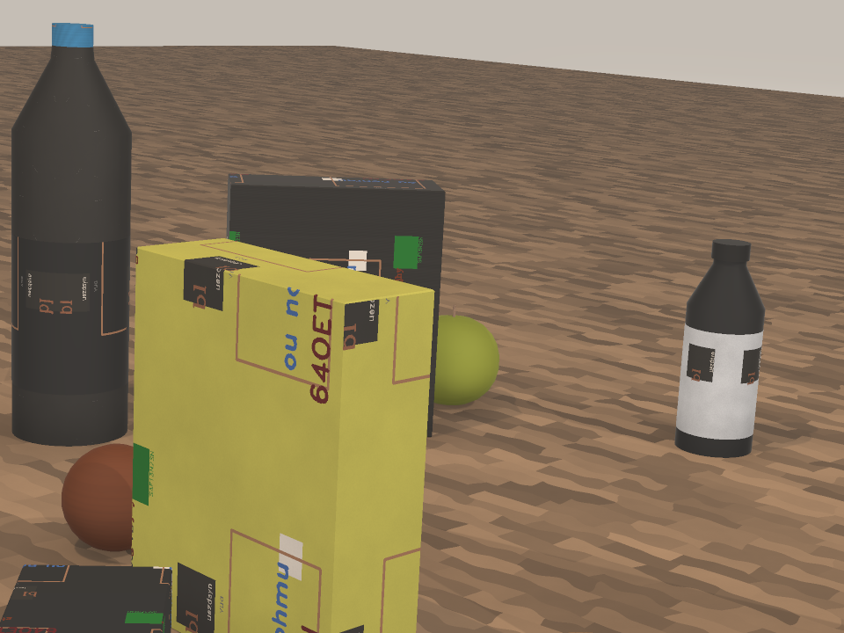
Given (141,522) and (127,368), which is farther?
(127,368)

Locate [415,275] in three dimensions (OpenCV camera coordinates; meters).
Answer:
(-0.005, -0.032, 1.271)

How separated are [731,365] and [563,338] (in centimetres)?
41.5

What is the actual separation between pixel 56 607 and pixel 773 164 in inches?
110.17

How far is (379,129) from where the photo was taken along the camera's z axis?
144.03 inches

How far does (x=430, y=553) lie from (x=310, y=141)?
2380 millimetres

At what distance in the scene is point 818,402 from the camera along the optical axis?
1.476 meters

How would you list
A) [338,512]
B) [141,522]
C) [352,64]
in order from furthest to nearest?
[352,64] > [141,522] > [338,512]

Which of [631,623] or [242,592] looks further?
[631,623]

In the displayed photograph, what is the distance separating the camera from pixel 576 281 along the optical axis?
198.8 centimetres

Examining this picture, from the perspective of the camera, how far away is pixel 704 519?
44.91 inches

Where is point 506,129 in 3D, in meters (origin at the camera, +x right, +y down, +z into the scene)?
(0.198, -0.435, 3.811)

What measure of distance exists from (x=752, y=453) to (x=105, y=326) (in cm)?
51.7

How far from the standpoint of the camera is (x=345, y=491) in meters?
0.799

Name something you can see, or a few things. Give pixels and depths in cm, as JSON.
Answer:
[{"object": "box", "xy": [279, 439], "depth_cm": 82.2}, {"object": "ball", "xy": [101, 498], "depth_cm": 98.6}]

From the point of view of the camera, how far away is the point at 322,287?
806 millimetres

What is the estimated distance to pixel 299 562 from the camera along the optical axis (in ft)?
2.695

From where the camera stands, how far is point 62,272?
1200 millimetres
